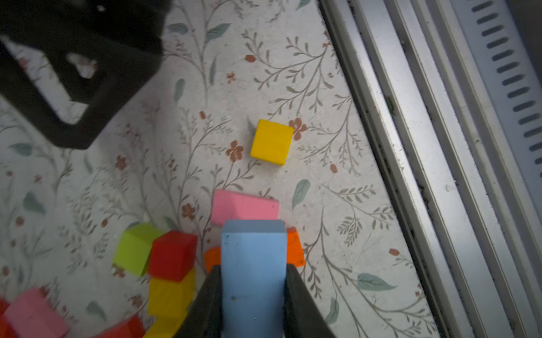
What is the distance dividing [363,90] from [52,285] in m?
0.369

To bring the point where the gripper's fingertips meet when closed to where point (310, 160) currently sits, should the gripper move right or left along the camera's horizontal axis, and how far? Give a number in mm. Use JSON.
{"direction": "right", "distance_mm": 49}

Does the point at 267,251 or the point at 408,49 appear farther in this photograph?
the point at 408,49

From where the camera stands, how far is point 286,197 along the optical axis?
178mm

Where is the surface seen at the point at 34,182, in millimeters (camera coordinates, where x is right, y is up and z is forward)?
(-239, -15, 202)

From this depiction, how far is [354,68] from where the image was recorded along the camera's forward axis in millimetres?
180

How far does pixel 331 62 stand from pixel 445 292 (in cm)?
21.4

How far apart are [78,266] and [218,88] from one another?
0.739ft

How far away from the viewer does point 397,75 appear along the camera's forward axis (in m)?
0.173

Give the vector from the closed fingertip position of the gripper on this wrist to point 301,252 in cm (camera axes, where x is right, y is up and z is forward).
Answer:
(3.8, -1.9, 6.9)

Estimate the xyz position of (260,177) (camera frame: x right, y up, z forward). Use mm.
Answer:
(2, -9, 179)

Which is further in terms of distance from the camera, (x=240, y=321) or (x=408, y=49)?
(x=408, y=49)

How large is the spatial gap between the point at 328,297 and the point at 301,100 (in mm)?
152

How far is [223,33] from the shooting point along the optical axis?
0.612 feet

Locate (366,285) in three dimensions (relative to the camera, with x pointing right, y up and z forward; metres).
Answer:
(0.099, -0.101, 0.172)

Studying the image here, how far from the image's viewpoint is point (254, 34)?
184 mm

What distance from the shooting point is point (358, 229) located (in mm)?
174

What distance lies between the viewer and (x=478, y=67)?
16.5 cm

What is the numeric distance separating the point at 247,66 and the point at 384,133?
5.57 inches

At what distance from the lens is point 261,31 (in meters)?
0.183

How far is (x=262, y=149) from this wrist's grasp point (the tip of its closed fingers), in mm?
91

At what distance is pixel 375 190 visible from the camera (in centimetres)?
17.2

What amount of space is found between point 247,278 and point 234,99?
151 mm

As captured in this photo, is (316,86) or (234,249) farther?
(316,86)

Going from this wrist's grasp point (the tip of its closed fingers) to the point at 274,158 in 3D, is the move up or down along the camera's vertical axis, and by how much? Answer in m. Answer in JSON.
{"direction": "up", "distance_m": 0.057}
